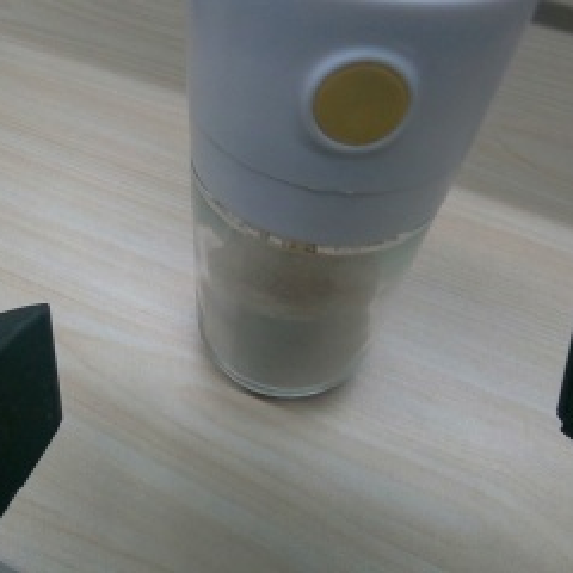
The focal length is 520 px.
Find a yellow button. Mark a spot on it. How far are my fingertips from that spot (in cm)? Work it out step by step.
Where the fingertips would meet: pixel (300, 316), depth ≈ 11.2 cm
Yellow button: pixel (364, 96), depth ≈ 7.6 cm
Ahead = object depth - fingertip depth = 7.6 - 11.2 = -3.6 cm
Right of the fingertips ≈ 0.6 cm
Down from the fingertips ≈ -3.4 cm
Straight-line distance = sqrt(ahead^2 + right^2 + down^2) = sqrt((-3.6)^2 + 0.6^2 + (-3.4)^2) = 5.0 cm
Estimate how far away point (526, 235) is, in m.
0.220
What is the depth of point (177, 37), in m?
0.297
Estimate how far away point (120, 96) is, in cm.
25.7
